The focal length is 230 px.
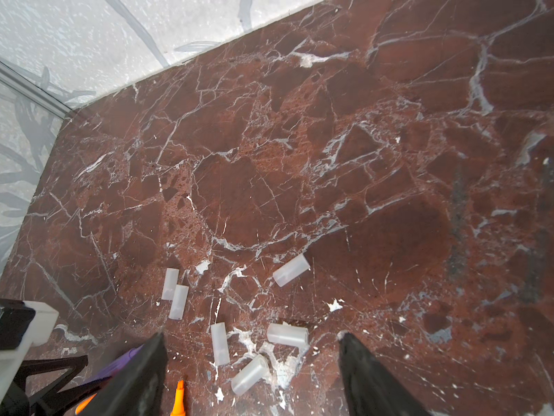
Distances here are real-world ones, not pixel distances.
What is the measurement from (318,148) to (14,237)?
0.751 m

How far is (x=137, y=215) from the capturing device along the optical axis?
0.351 m

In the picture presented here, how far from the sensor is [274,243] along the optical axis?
0.261 m

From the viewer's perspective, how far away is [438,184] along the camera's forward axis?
0.227m

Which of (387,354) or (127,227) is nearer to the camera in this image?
(387,354)

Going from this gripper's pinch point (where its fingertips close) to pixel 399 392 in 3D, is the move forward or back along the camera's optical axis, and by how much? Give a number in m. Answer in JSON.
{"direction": "back", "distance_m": 0.026}

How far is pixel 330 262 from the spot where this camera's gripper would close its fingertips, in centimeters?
15.4

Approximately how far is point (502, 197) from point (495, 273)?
0.059 meters

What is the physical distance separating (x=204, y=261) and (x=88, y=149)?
1.390ft

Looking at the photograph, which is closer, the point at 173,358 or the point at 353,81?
the point at 173,358

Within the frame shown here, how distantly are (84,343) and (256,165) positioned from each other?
34.2 centimetres

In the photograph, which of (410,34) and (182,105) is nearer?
(410,34)

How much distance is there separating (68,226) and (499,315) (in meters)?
0.608

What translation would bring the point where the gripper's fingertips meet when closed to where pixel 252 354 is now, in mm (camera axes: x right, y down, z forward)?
(-15, 85, 137)

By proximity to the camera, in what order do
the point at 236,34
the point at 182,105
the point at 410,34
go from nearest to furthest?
the point at 410,34, the point at 182,105, the point at 236,34

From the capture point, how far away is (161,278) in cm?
29.6

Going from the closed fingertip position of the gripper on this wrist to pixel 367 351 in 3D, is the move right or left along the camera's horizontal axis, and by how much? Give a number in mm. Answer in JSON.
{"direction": "right", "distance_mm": 41}

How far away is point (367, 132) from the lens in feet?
0.873

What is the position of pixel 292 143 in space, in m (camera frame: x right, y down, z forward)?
(0.017, -0.074, 0.294)

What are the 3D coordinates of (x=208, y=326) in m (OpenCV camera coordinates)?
(-0.078, 0.124, 0.255)

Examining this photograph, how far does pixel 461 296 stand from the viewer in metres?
0.197

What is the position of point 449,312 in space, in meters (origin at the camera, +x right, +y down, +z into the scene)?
(0.131, 0.075, 0.196)

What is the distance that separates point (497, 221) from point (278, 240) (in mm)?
181

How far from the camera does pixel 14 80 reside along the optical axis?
1.662ft

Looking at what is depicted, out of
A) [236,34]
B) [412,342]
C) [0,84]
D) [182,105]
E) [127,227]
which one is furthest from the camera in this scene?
[0,84]

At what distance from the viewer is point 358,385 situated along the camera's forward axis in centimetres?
8.3

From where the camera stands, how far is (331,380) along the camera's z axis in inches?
8.04
